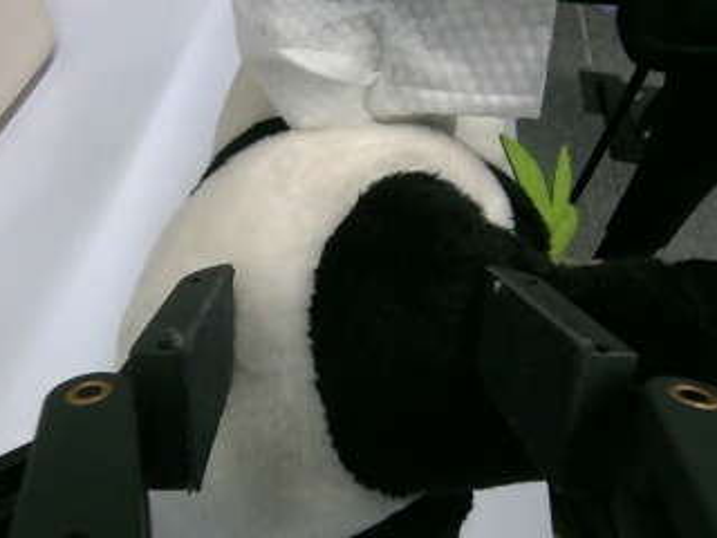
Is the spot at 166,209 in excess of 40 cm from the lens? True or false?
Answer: false
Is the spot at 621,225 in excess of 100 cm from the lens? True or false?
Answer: false
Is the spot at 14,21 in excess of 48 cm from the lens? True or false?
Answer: false
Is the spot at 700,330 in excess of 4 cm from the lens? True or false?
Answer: true
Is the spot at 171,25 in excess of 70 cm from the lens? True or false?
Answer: false
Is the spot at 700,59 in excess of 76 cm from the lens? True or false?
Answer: false
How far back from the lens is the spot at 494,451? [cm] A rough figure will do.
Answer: 10
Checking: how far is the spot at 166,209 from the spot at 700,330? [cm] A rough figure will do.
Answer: 25
